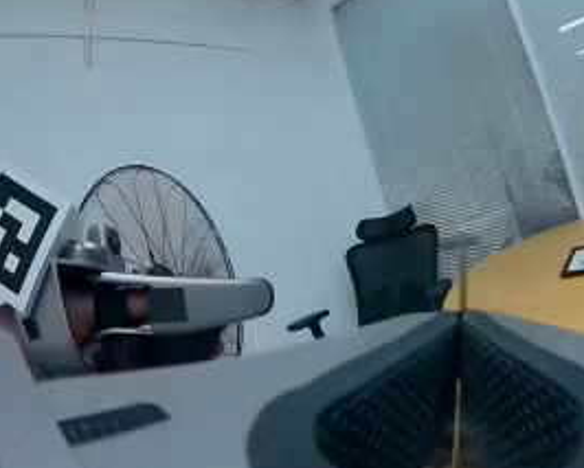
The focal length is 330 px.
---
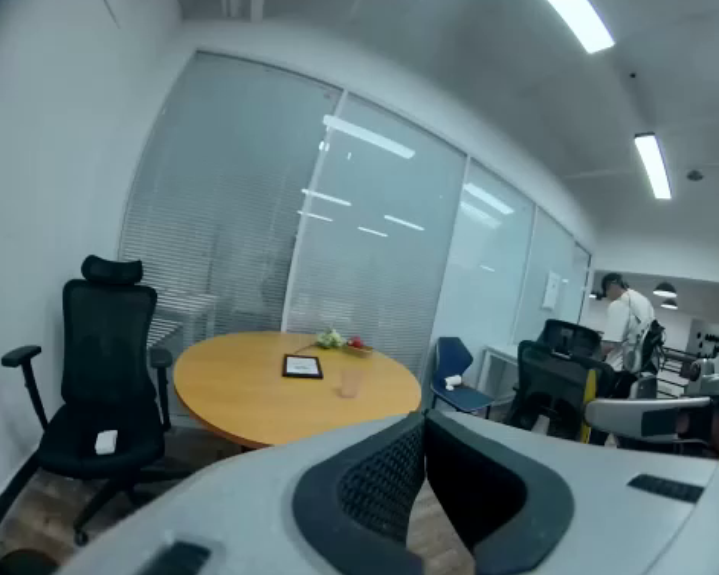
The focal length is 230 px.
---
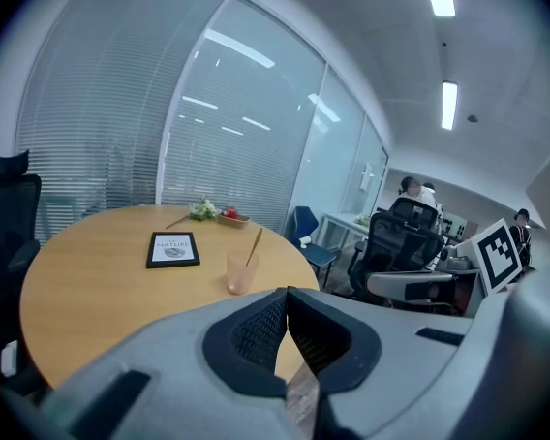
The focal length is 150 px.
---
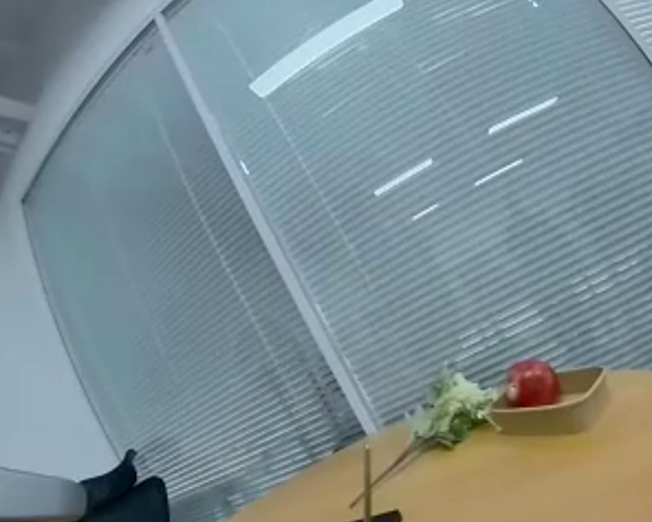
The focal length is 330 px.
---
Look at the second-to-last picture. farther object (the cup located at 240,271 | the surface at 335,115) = the surface at 335,115
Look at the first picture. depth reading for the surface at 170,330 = 0.22 m
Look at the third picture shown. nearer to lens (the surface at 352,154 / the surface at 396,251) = the surface at 396,251
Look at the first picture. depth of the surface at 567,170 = 1.03 m
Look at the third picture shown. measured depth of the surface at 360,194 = 2.43 m
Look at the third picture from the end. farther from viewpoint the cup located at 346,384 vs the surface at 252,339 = the surface at 252,339
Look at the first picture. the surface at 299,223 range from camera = 1.86 m
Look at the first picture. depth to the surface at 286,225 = 1.84 m
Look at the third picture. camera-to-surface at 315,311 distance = 0.07 m
